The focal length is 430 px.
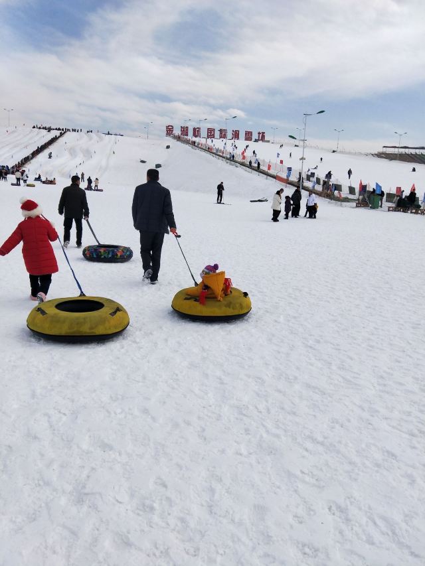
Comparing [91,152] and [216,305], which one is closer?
[216,305]

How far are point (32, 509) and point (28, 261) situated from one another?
12.5ft

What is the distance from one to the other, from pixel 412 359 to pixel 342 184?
129 ft

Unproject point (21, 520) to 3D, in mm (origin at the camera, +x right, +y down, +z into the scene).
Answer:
(-988, 1231, 2209)

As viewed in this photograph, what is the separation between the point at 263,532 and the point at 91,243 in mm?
9790

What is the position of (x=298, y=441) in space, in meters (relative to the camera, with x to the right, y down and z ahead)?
(0.60, 1.11, 2.97)

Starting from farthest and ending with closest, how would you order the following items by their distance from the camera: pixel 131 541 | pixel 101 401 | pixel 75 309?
pixel 75 309 → pixel 101 401 → pixel 131 541

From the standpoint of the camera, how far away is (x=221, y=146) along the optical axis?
78312mm

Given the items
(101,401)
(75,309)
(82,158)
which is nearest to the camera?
(101,401)

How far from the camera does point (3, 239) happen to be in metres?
11.1

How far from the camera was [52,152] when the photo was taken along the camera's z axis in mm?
65062

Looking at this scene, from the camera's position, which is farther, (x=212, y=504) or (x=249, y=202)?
(x=249, y=202)

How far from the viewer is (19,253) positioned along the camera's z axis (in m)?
9.36

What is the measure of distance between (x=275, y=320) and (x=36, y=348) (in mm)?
2918

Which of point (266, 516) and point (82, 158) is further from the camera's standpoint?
point (82, 158)

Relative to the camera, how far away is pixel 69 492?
2.42m

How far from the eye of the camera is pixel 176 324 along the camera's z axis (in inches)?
210

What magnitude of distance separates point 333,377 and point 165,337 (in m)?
1.91

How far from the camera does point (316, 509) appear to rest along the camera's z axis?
93.2 inches

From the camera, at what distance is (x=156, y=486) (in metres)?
2.49

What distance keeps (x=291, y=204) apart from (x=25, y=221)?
15997mm

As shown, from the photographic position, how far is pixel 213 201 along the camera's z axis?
1228 inches

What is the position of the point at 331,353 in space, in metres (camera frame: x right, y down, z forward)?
(1.27, 0.76, 4.58)
